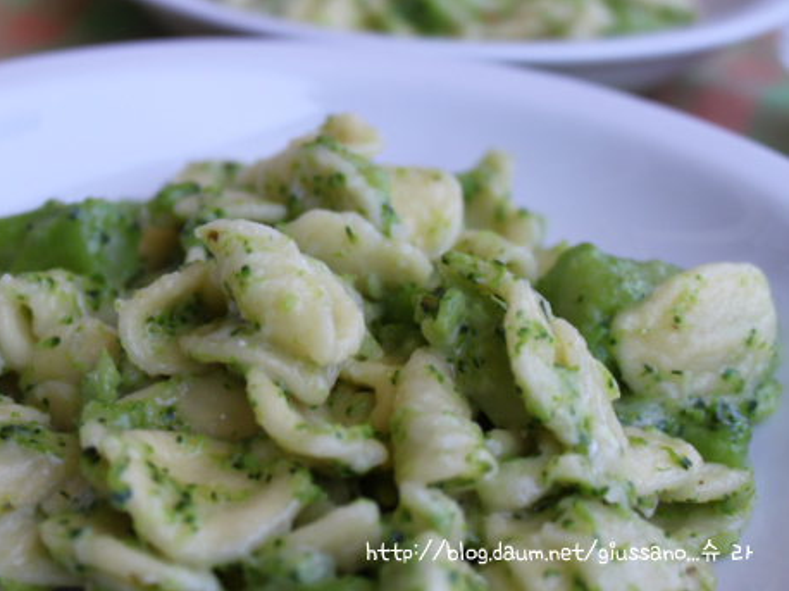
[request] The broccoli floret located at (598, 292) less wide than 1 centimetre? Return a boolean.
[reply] False
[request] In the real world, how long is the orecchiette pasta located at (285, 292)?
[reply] 2.7 centimetres.
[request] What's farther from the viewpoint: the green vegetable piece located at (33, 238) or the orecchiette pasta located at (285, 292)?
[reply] The green vegetable piece.
